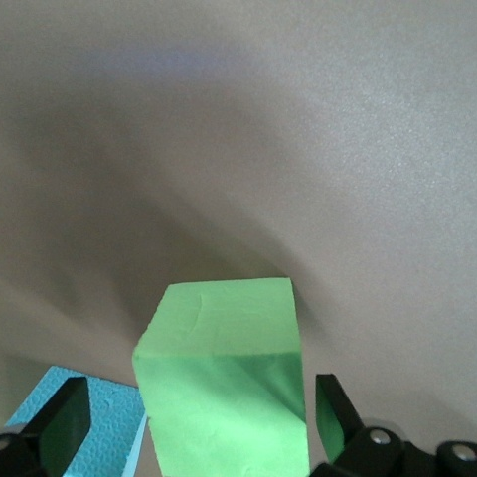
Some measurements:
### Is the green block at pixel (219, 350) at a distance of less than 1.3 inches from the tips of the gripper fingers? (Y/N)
N

